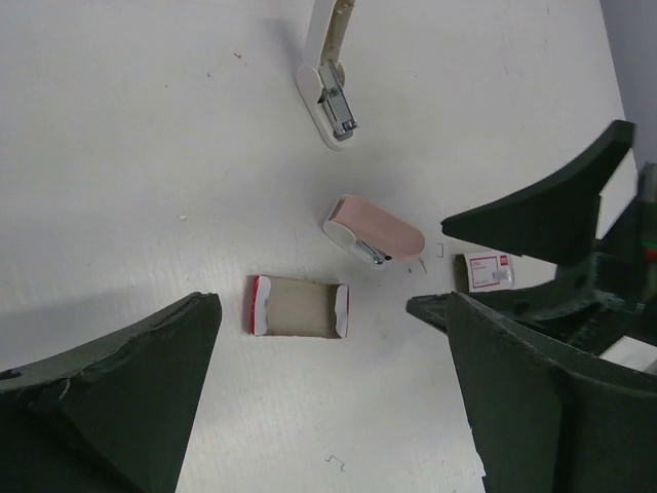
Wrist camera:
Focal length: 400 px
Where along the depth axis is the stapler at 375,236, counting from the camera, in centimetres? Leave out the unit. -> 27.2
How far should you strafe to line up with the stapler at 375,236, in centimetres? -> right 3.0
